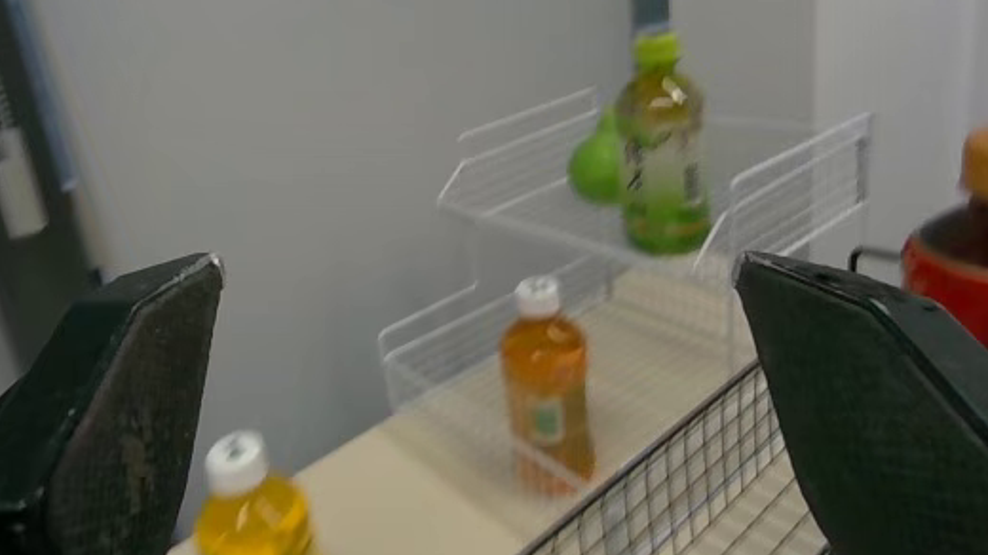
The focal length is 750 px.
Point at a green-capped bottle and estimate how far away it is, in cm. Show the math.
Location: (665, 198)
Opposite edges: (655, 33), (668, 253)
Apparent size = √((668 - 655)² + (253 - 33)²) = 220 px
True size ≈ 15.7 cm
Distance from the camera = focal length × true size / apparent size = 750 × 15.7 / 220 = 53.5 cm
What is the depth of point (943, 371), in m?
0.067
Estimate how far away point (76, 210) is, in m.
0.602
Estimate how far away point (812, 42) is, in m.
0.881
